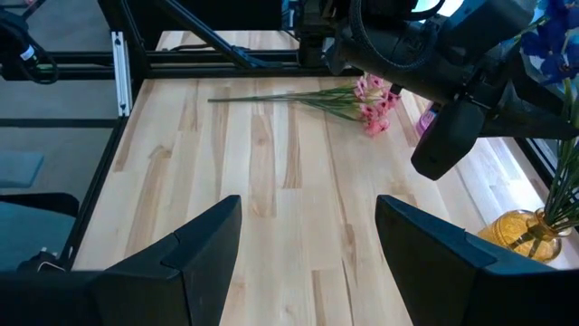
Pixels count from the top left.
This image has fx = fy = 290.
Input: Should someone who says the yellow vase appears left of the gripper in the wrist camera view be corrected?
Output: Yes
Input: If an object sitting exactly at the photo's centre swapped places with the blue flower sprig, which way would that object move, right or left?
Output: Right
Input: If the gripper slid straight sideways into the blue flower sprig, which side of the blue flower sprig, as the camera sees it, would not take the hit, right or left?
Output: Right
